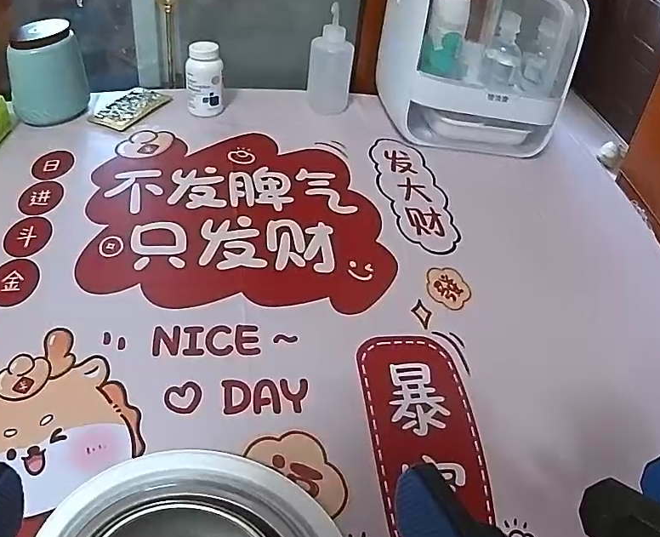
Estimate the distance between the camera and point [615, 519].
[1] 127mm [2] 240mm [3] 455mm [4] 864mm

[1]

camera to point [128, 497] distance pls
[1] 442mm [2] 207mm [3] 302mm [4] 645mm

[3]

Between point [574, 124] and point [368, 107], what's closest to the camera?
[1] point [574, 124] [2] point [368, 107]

[2]

Please identify which of point [72, 339] and point [516, 133] is nearest the camera.
[1] point [72, 339] [2] point [516, 133]

[1]

Give the 3D distance separating point [537, 523] and point [574, 124].
[1] 4586mm [2] 2910mm [3] 1847mm

[2]

